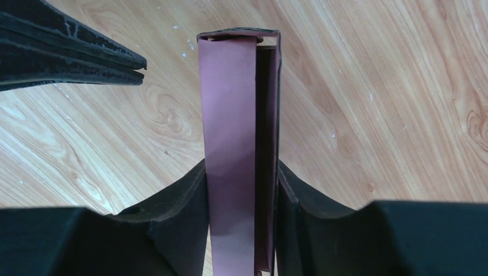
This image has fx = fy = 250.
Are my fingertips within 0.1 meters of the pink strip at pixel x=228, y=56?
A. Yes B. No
A. Yes
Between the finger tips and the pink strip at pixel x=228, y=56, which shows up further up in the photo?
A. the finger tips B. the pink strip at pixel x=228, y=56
B. the pink strip at pixel x=228, y=56
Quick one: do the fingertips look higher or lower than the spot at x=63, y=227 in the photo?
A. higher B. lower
A. higher
